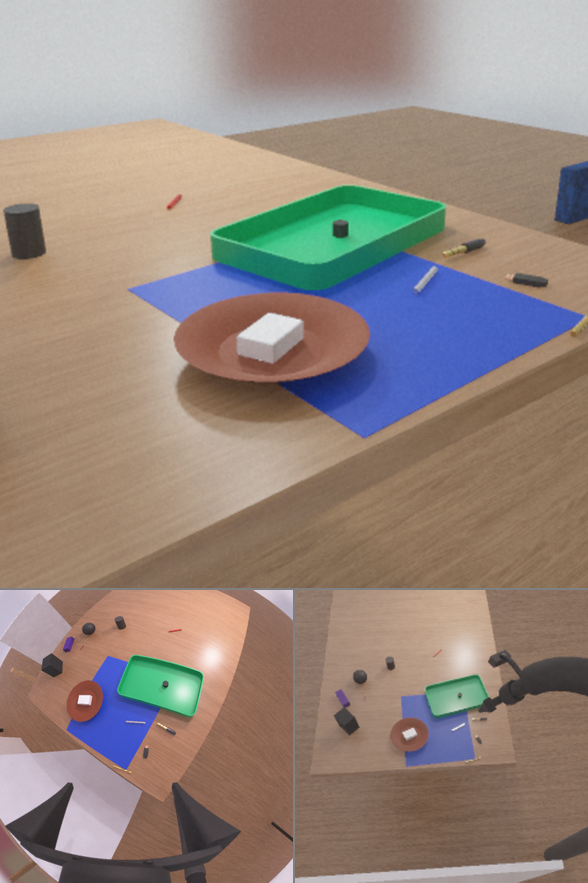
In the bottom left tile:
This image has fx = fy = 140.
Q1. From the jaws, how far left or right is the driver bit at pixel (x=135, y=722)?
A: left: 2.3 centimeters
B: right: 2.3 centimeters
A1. B

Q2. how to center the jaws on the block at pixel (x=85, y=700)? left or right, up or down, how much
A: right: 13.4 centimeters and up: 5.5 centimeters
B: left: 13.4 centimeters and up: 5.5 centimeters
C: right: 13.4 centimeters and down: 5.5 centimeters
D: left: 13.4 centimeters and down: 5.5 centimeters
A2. B

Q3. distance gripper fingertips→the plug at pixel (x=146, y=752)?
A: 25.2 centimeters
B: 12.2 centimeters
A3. A

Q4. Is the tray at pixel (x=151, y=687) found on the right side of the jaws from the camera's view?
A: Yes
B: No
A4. A

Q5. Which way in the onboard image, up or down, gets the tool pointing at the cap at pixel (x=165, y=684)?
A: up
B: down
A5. A

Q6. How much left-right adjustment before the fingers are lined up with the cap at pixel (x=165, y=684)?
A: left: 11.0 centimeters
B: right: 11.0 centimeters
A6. B

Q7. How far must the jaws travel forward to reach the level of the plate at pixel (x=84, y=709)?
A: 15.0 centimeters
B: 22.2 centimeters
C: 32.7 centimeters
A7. C

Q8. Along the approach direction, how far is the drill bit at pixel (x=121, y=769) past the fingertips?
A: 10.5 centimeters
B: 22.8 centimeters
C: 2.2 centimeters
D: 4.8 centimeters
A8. B

